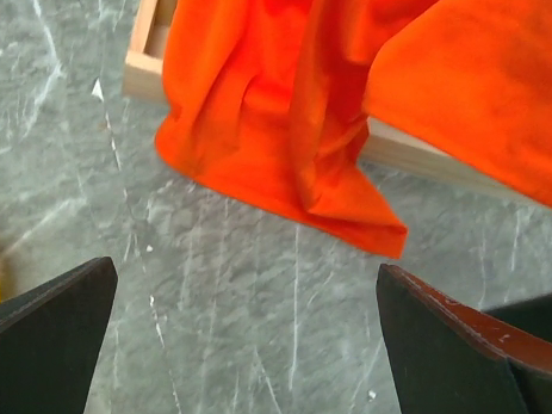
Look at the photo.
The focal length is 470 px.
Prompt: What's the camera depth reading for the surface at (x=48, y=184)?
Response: about 0.394m

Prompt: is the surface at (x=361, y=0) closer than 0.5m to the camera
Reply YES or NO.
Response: YES

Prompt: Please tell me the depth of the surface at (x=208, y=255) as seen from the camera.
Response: about 0.422m

